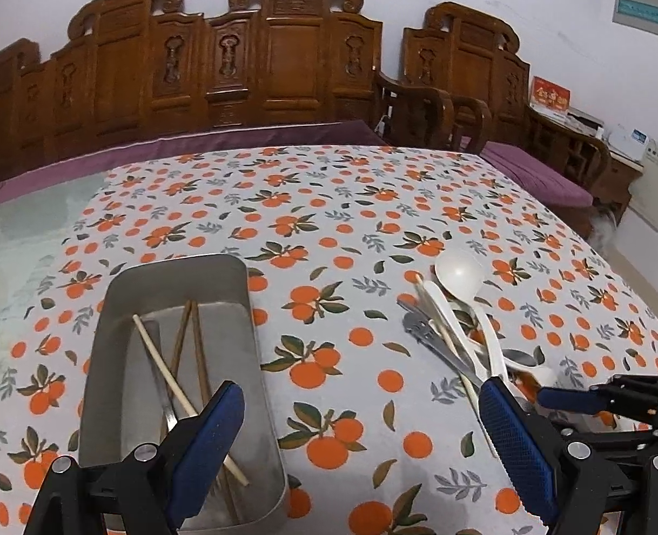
spatial distance pixel (x=522, y=367) to the purple bench cushion located at (x=536, y=169) - 1145 mm
further back: the metal tray located at (x=255, y=337) or pixel (x=269, y=421) - The metal tray located at (x=255, y=337)
Euclidean pixel (x=269, y=421)–the metal tray located at (x=255, y=337) - 76 mm
camera-to-pixel (x=476, y=436) distance - 207 mm
lens-to-pixel (x=522, y=367) distance - 238 mm
pixel (x=604, y=252) depth from viewpoint - 1382 mm
point-to-point distance pixel (x=476, y=436)–pixel (x=604, y=252) - 1850 mm
pixel (x=295, y=82) → pixel (x=295, y=97) length - 59 mm
